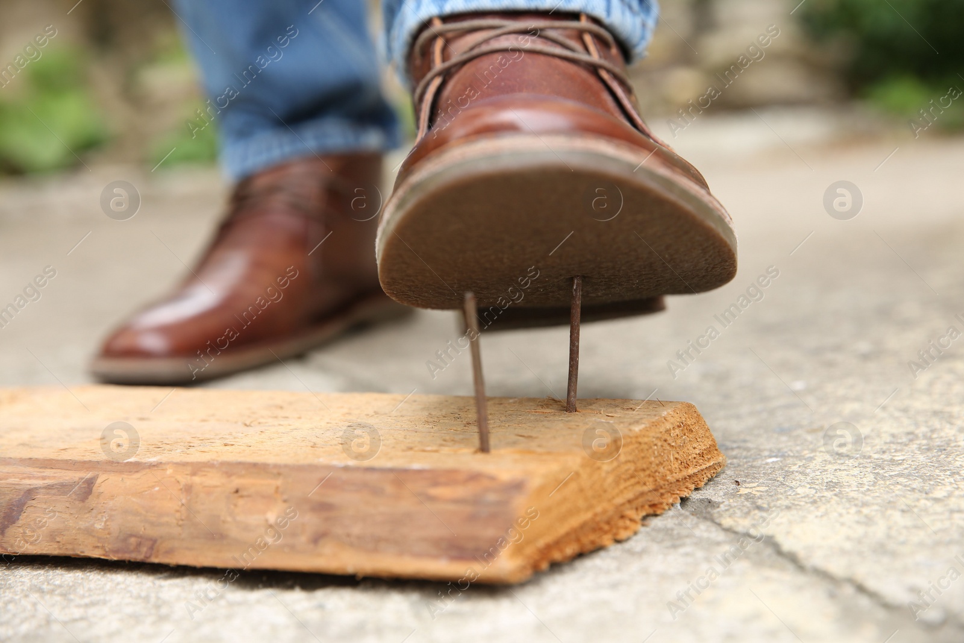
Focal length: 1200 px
the denim cuff @ (302, 144) depth: 92.7 centimetres
